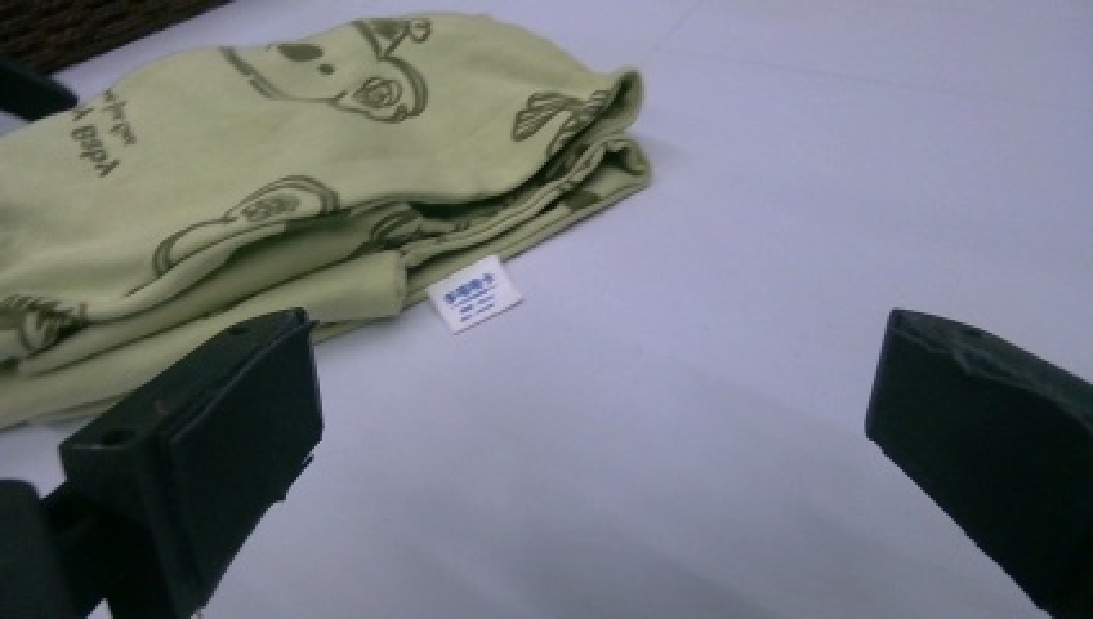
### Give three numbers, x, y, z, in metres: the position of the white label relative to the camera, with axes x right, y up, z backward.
[-0.024, 0.005, -0.184]

